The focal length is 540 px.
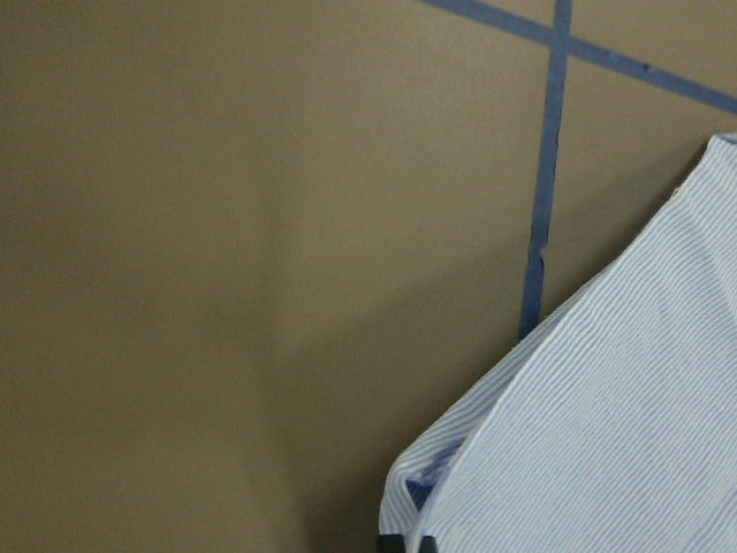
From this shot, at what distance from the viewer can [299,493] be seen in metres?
0.203

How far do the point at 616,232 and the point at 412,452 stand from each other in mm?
148

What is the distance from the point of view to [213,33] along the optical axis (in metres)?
0.209

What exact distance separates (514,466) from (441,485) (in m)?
0.038

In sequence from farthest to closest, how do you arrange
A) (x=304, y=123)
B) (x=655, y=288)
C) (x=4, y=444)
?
(x=655, y=288) → (x=304, y=123) → (x=4, y=444)

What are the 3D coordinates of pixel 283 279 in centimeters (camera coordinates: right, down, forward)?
(-3.3, 0.0, 20.8)

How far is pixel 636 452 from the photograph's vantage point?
236mm

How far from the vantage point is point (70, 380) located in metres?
0.185

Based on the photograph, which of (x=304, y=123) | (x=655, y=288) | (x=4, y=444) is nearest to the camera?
(x=4, y=444)

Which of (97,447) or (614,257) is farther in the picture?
(614,257)

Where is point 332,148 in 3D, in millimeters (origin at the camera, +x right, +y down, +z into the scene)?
(-15, -54, 219)

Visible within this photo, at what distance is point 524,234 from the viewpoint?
0.242 meters

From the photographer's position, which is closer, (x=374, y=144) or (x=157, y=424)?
(x=157, y=424)

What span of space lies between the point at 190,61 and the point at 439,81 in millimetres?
104

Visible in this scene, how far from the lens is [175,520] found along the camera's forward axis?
0.190 m

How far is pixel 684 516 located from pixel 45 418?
0.265m

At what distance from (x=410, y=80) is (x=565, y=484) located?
7.22 inches

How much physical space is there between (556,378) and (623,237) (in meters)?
0.084

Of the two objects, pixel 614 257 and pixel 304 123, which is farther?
pixel 614 257

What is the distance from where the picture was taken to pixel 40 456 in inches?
7.09

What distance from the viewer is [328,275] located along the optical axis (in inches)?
8.42

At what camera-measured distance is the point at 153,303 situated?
0.638 ft

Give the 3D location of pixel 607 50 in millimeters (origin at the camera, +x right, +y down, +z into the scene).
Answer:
(119, -114, 266)
